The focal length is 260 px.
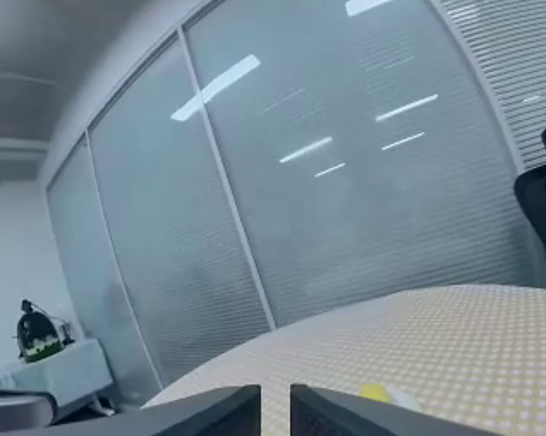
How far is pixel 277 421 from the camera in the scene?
0.335m

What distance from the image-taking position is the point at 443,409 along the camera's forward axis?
0.239 meters

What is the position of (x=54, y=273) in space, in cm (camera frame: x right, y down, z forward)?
(-209.8, 46.2, 200.9)

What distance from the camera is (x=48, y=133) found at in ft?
6.778

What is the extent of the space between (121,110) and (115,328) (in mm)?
1567

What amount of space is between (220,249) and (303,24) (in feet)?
3.491

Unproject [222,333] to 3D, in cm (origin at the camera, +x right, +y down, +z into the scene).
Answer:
(-26.0, 58.4, 121.8)

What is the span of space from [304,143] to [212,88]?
570mm

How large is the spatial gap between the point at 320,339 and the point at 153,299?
1.191 m

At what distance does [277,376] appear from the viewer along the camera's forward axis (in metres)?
0.490

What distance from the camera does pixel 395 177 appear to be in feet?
2.867

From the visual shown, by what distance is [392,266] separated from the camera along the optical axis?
0.878m

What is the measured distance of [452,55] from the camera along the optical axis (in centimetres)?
76.6

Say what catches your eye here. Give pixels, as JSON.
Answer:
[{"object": "corn cob", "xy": [375, 395]}]

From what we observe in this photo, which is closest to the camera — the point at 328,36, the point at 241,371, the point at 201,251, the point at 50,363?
the point at 241,371

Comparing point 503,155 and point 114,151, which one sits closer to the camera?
point 503,155

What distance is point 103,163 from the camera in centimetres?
163.1

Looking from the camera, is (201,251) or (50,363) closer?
(201,251)
